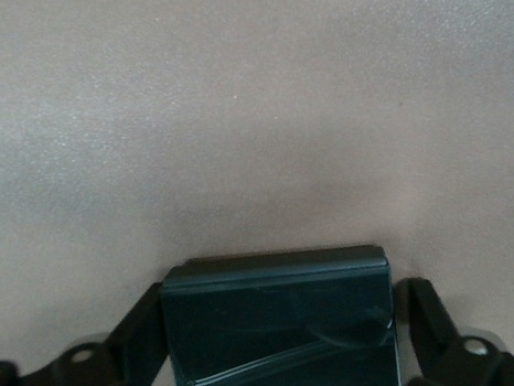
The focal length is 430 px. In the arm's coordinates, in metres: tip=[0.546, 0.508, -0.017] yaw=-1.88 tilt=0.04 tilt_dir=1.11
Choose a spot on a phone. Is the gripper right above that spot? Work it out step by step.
Phone: at (279, 334)
Going straight down, the gripper lands at: (292, 291)
Offset right in the picture ≈ 0.000 m
Offset up in the picture ≈ 0.004 m
Picture right, in the arm's axes = (cos(yaw), sin(yaw)) = (cos(-1.88), sin(-1.88)) = (-0.304, -0.953)
Picture up, in the arm's axes = (-sin(yaw), cos(yaw)) = (0.953, -0.304)
Move = offset right × picture right + offset up × picture up = 0.000 × (-0.304, -0.953) + 0.004 × (0.953, -0.304) = (0.004, -0.001) m
Goal = tip + move = (0.546, 0.508) + (0.004, -0.001) = (0.550, 0.507) m
Distance to move = √(0.004² + (-0.001)²) = 0.004 m
Lined up (within 0.02 m)? 0.004 < 0.02, so yes
